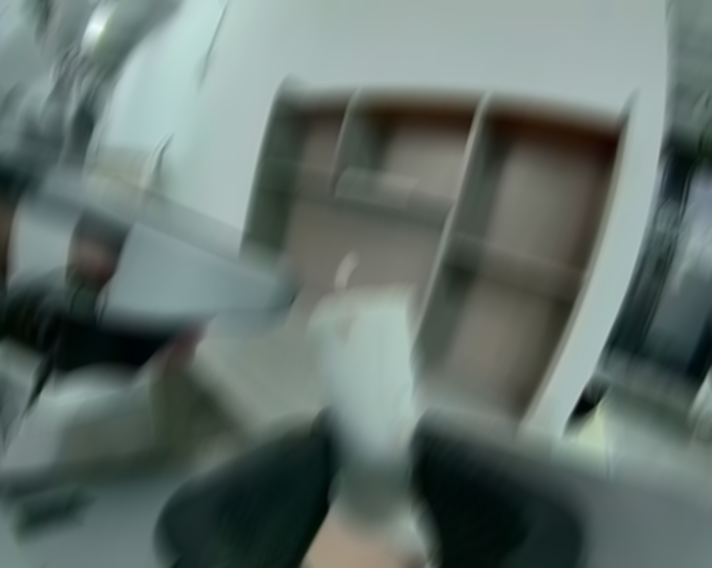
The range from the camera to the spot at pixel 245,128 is 1069 millimetres.
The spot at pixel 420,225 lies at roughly 667 millimetres from the camera.
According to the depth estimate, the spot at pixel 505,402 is 536 millimetres from the camera.
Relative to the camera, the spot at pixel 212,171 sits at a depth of 1225 millimetres.
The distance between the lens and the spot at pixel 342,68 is 782 millimetres.
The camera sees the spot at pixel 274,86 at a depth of 961 millimetres.
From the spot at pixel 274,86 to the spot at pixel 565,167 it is 1009 millimetres.
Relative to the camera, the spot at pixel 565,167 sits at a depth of 481 millimetres.
